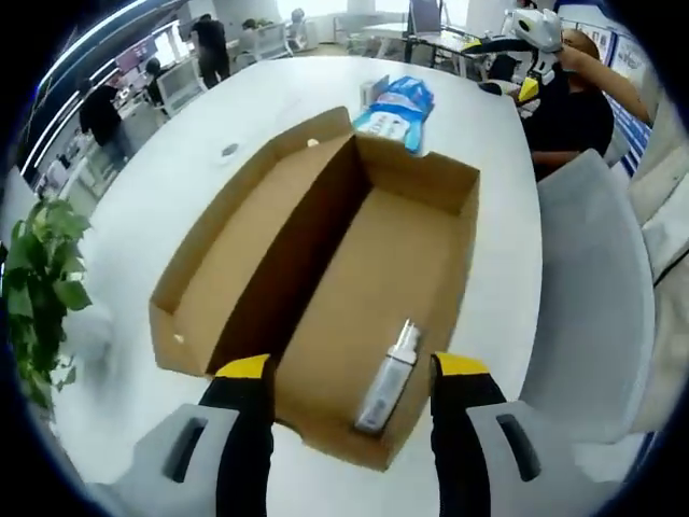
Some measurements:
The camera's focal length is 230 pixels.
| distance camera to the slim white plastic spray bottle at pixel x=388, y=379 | 0.18 m |
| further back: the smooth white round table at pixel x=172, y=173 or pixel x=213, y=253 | the smooth white round table at pixel x=172, y=173 |
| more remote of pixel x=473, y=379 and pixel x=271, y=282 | pixel x=271, y=282 |
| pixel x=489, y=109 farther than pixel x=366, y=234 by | 0.17 m |
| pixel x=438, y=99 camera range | 0.46 m |
